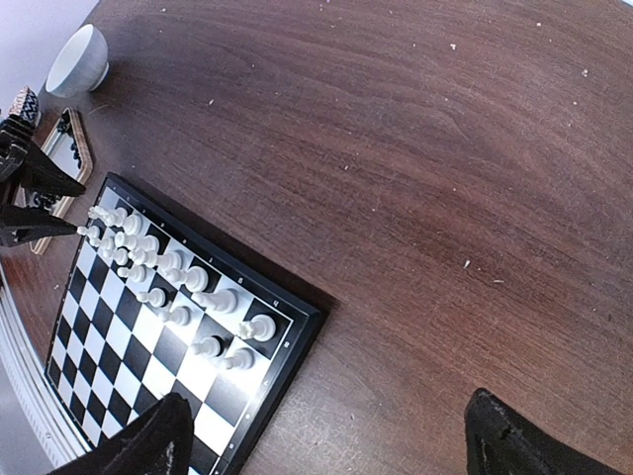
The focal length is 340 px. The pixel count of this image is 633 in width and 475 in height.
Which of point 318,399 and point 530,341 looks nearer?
point 530,341

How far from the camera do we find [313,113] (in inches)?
10.07

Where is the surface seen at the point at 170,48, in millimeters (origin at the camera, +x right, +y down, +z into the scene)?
(-189, -232, 345)

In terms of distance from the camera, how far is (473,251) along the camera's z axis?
19.9cm

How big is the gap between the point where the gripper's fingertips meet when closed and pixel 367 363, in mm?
122

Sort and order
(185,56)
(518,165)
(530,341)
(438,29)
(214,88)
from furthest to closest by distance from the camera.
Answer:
(185,56)
(214,88)
(438,29)
(518,165)
(530,341)

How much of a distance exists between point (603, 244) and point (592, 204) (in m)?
0.03

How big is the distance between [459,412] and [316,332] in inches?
4.29

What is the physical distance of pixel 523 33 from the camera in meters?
0.21

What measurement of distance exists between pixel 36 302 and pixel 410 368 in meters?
0.50

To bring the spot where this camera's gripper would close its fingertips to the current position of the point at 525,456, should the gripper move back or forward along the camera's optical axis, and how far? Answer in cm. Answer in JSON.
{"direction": "back", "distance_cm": 3.7}

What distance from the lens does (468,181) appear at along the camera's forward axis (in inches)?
8.17

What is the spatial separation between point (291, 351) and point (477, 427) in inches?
5.69

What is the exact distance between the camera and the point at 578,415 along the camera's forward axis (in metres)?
0.15

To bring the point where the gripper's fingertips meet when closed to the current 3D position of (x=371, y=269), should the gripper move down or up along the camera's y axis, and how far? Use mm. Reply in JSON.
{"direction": "up", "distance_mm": 32}

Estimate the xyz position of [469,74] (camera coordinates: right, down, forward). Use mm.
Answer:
(113, -123, 220)

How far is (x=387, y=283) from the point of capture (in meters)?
0.21

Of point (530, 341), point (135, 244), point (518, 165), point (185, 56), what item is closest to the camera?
point (530, 341)

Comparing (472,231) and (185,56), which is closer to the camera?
(472,231)

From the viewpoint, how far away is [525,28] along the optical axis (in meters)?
0.21

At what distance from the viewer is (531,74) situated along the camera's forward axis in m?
0.20

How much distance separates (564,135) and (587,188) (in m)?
0.04

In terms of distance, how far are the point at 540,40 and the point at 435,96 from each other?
0.376 ft

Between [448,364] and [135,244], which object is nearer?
[448,364]

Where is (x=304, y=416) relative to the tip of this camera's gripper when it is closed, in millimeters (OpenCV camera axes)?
(-14, 72, 121)

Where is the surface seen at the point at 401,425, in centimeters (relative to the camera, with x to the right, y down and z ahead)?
(5.2, 12.4, 19.2)

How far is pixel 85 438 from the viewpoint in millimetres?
261
